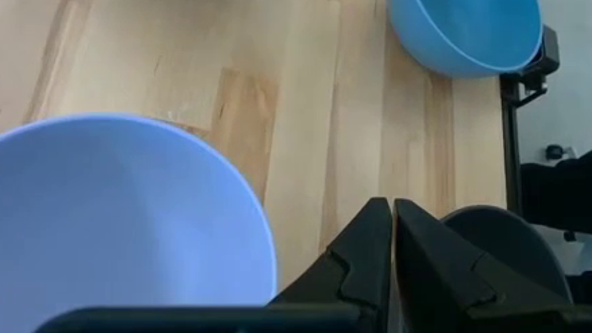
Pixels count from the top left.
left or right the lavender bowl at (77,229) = Left.
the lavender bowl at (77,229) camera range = 9.1 inches.
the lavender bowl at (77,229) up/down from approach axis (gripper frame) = Down 2.7 inches.
